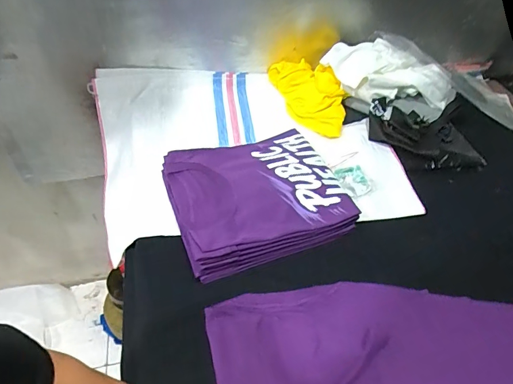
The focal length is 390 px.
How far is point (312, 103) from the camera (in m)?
1.003
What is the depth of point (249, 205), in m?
0.746
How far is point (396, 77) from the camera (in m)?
0.935
